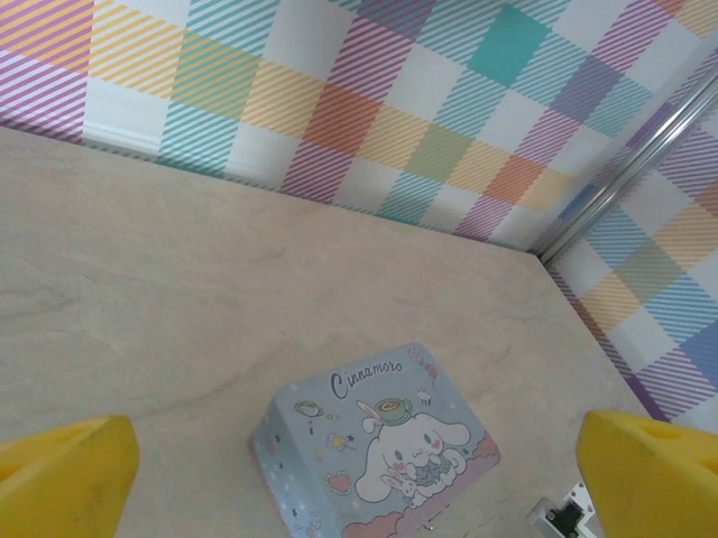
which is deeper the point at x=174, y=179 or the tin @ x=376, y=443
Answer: the point at x=174, y=179
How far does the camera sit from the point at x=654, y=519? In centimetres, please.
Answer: 7.2 cm
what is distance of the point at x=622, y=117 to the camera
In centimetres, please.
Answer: 74.7 cm
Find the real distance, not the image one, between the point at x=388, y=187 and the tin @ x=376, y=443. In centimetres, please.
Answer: 47.7 cm
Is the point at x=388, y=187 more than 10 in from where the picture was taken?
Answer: yes
